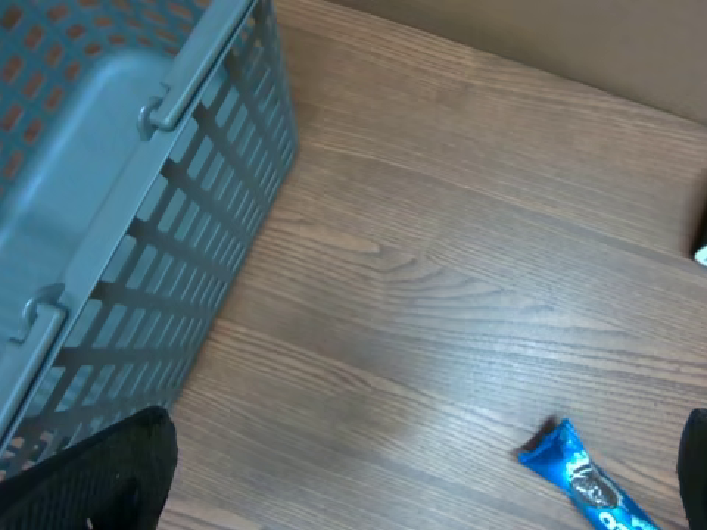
How far is the blue Oreo snack packet from the end of the gripper fingers, in cm? 38.5 centimetres.
